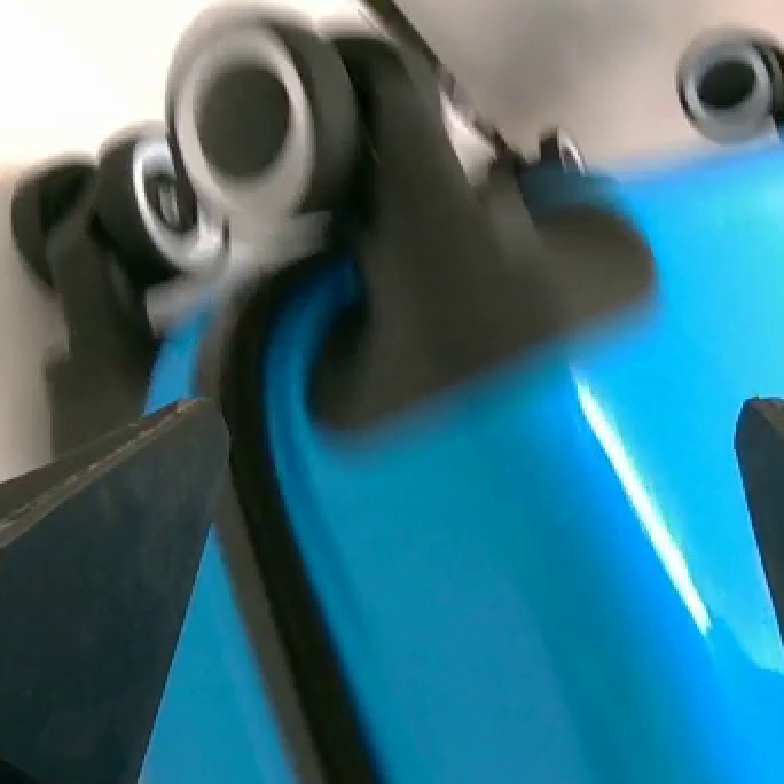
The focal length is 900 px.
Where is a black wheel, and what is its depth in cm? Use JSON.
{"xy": [49, 193], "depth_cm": 27.9}
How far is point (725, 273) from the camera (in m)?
0.254
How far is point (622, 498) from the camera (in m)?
0.179
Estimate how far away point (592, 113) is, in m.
0.605
